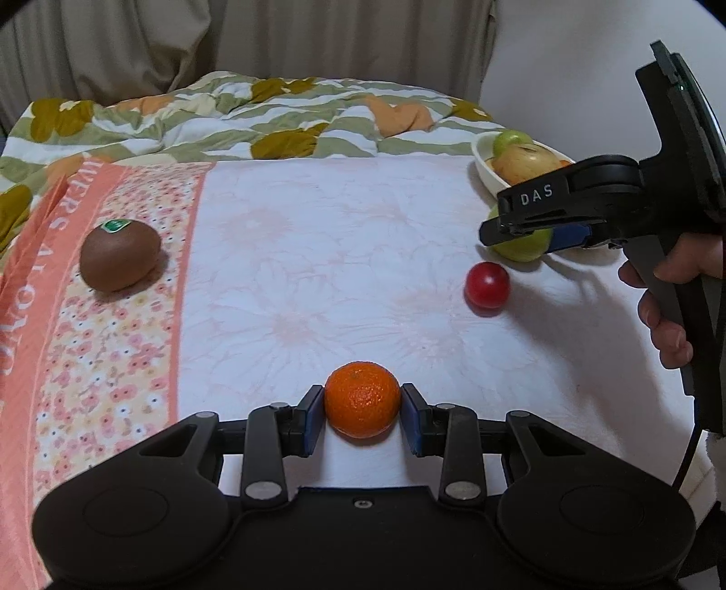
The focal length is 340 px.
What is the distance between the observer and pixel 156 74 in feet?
2.764

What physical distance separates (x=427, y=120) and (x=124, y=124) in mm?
850

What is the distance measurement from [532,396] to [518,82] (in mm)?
1279

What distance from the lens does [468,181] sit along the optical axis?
1.050 ft

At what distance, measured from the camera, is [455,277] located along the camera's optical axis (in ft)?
0.770

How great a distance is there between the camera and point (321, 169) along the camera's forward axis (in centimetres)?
29.9

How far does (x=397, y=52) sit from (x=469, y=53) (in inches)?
12.19

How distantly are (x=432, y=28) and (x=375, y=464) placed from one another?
156.9cm

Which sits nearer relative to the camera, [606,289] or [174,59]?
[606,289]

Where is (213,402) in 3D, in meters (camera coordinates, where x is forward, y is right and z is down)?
(0.161, -0.078, 0.045)

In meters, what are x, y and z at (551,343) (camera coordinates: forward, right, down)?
(0.210, 0.130, 0.019)

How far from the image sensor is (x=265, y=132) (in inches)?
27.84

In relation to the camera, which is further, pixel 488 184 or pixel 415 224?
pixel 488 184

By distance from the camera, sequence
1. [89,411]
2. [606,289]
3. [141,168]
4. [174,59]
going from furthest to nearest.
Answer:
[174,59], [141,168], [606,289], [89,411]

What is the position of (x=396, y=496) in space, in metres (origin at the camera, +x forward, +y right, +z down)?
(0.061, 0.006, 0.036)

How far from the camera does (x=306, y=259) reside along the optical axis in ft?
0.744

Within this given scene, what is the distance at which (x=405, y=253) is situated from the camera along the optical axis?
24.2cm

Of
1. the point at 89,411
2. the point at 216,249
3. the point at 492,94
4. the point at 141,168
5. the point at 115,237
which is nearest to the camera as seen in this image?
the point at 89,411

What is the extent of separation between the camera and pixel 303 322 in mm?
197

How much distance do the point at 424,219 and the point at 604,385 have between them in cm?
19.3

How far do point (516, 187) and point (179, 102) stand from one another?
1.042m

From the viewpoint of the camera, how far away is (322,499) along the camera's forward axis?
6.0cm

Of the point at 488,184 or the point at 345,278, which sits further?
the point at 488,184
